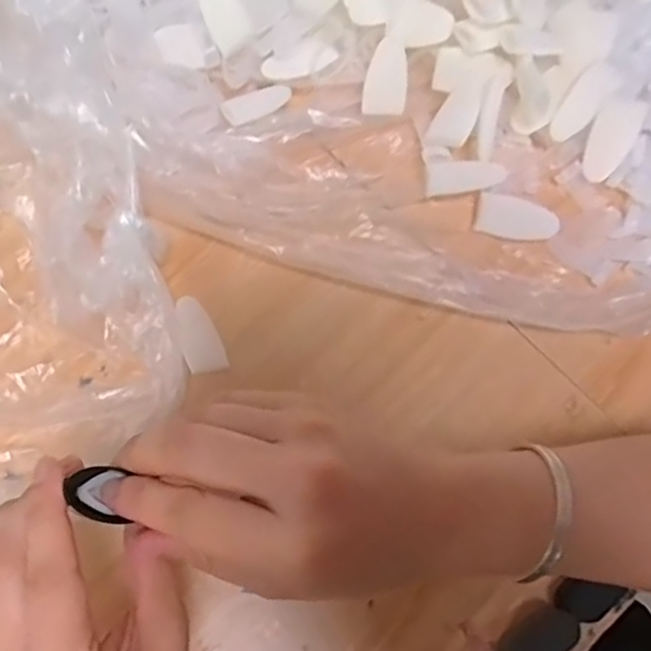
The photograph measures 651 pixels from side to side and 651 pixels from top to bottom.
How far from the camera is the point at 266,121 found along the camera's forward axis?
1.231 feet

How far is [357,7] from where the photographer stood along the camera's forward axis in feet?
1.239

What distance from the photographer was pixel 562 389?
36.6 centimetres

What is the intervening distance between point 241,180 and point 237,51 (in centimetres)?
8.9

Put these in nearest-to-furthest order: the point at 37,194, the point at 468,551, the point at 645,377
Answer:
the point at 468,551 → the point at 37,194 → the point at 645,377

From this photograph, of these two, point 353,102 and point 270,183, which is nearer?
point 270,183

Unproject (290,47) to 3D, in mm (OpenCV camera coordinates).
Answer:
(-22, -160, 386)

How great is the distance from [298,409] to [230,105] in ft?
0.731

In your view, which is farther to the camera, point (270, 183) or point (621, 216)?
point (621, 216)

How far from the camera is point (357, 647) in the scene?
0.315m

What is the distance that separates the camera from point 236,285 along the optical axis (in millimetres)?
362

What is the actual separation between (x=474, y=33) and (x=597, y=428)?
229 millimetres

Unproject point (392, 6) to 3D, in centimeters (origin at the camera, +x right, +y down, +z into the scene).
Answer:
(3.5, -17.6, 37.8)

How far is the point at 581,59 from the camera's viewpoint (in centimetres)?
39.3

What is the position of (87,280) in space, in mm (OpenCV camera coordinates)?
(-122, -23, 318)

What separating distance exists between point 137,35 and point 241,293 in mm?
160

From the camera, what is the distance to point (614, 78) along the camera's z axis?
388mm

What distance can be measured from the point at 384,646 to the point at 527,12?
351 mm

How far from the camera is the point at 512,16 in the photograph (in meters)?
0.377

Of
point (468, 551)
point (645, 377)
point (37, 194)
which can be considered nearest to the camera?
point (468, 551)

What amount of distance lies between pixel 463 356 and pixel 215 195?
0.162 metres

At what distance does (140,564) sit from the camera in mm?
227

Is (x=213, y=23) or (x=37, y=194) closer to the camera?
(x=37, y=194)
